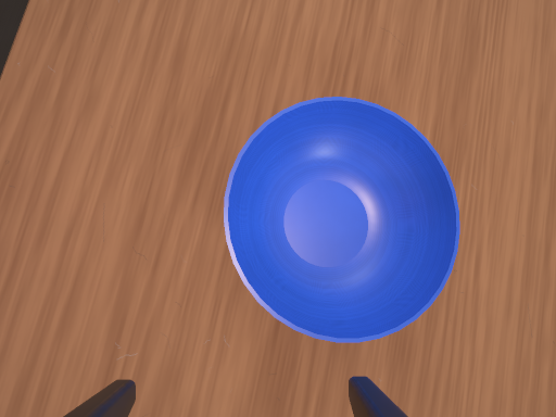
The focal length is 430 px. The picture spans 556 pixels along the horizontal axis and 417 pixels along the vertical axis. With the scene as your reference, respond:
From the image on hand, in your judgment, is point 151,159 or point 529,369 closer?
point 151,159

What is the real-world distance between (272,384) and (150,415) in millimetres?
94

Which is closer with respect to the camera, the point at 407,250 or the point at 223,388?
the point at 223,388

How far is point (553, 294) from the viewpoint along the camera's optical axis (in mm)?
402

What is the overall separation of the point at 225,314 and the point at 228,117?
164mm

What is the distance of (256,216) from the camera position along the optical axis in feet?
1.128

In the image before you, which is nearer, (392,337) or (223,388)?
(223,388)

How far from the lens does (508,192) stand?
1.345ft

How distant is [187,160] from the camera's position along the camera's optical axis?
1.165 feet

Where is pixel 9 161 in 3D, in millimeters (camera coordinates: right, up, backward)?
(-205, 36, -328)

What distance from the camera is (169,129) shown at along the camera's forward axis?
356 millimetres

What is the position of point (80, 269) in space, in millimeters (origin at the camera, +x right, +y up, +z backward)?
(-149, -47, -326)

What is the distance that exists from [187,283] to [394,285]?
16.6 centimetres

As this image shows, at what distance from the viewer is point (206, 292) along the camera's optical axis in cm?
34.2

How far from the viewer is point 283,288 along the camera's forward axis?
1.096ft

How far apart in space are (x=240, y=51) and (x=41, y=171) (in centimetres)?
19.1

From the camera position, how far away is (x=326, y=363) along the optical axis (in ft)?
1.153
